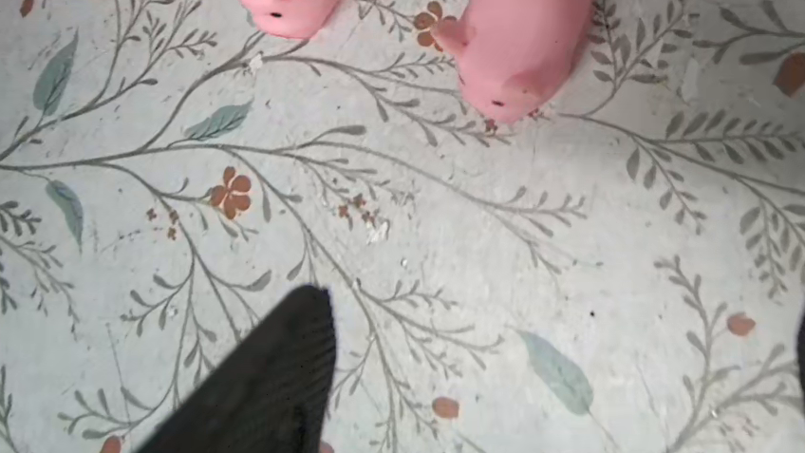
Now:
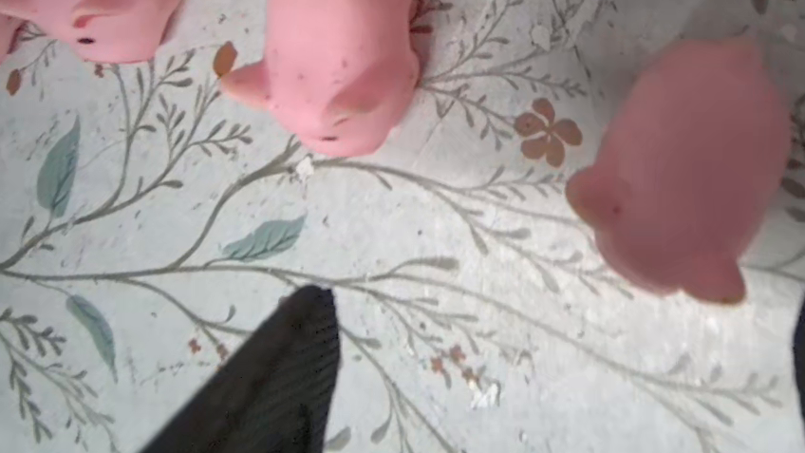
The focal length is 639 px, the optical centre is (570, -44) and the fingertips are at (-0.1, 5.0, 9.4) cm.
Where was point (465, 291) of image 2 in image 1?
[369, 150]
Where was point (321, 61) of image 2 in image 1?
out of view
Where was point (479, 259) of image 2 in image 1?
[381, 125]
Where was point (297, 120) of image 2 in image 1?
out of view
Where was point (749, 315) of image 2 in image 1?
[567, 152]
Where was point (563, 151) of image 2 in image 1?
[446, 39]
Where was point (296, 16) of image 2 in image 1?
out of view
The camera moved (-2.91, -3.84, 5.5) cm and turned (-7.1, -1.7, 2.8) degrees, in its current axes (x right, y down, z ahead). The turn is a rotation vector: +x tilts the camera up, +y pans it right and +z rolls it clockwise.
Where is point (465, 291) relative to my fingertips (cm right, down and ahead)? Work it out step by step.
In image 1: (369, 150)
Lens distortion: small
Corrected for the turn = (369, 150) rotated by (7.1, 1.7, -2.8) degrees = (403, 74)
Parallax in y = 74 - 291 = -217 px
Pixels from centre = 74 - (-44) = 118 px
Depth = (focal length * move down - pixels from centre * move ahead) / parallax = (639 * (-3.84) - 118 * 5.5) / (-217) = (-2453.76 - 649) / (-217) = -3102.76 / (-217) = 14.3 cm
Right of the camera ~ -2.3 cm
Down from the camera ~ 7.0 cm
From the fingertips = (right, down, depth) - fingertips = (-2.3, 7.0, 14.3) - (-0.1, 5.0, 9.4) = (-2.2, 2.0, 4.9) cm
If I closed now, would that point be between the fingertips? no
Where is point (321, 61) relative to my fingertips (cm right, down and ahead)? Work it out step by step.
In image 1: out of view, so can't triangulate
Estimated depth ~ 12.7 cm
Right of the camera ~ -4.9 cm
Down from the camera ~ 1.9 cm
From the fingertips = (right, down, depth) - fingertips = (-4.9, 1.9, 12.7) - (-0.1, 5.0, 9.4) = (-4.8, -3.1, 3.3) cm
If I closed now, would that point be between the fingertips? no
